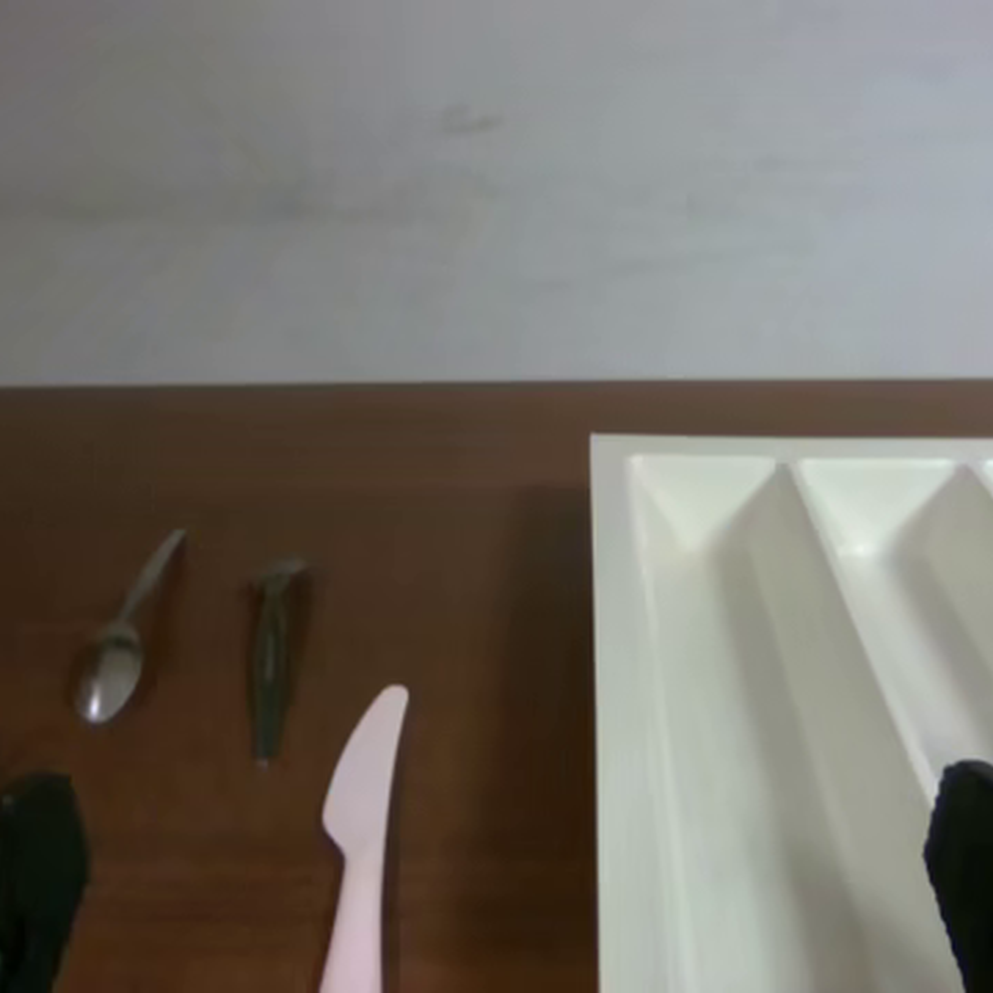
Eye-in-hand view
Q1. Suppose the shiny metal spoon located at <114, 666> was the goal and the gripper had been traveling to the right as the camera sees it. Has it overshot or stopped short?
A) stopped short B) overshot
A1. B

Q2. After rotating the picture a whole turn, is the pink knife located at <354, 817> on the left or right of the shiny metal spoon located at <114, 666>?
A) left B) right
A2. B

